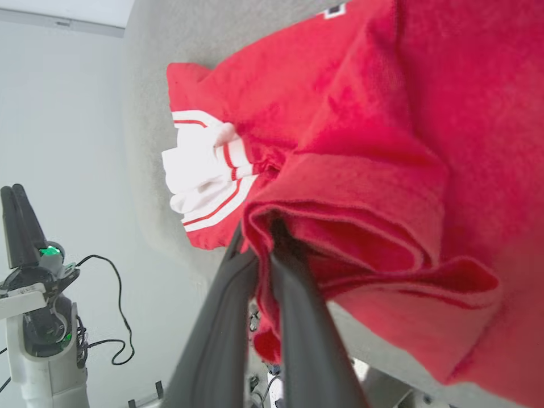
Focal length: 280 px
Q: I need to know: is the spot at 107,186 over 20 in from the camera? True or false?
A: True
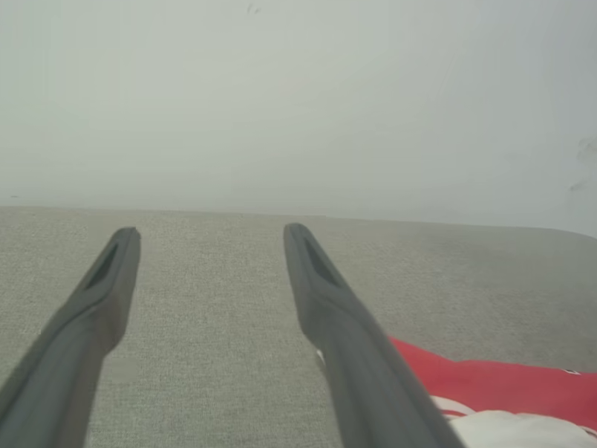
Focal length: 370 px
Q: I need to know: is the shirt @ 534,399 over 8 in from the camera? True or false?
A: True
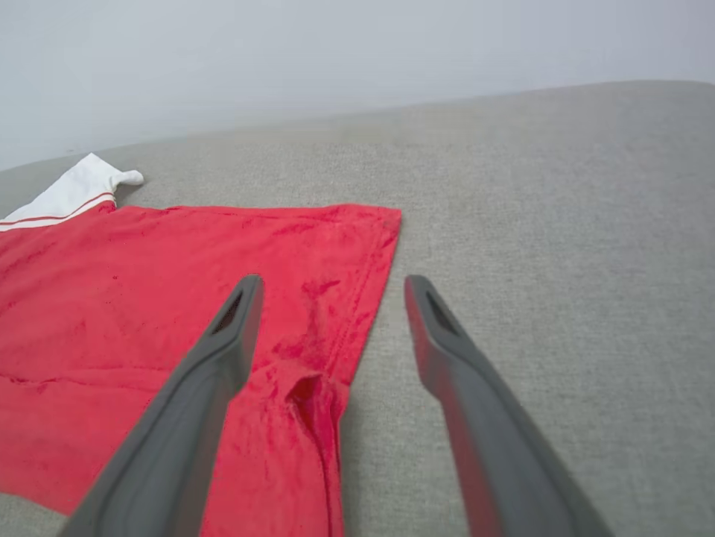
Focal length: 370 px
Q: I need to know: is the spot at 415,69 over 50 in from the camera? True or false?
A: False
